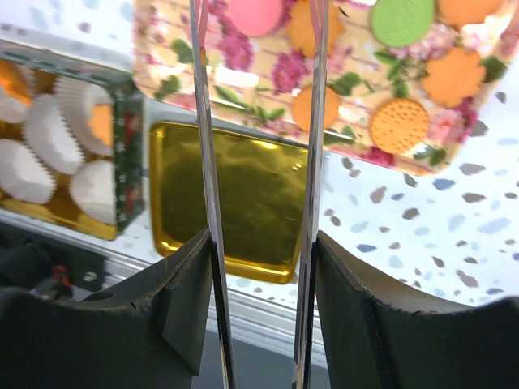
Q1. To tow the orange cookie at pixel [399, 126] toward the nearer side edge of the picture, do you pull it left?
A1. no

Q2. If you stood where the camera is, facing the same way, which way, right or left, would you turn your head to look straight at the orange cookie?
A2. right

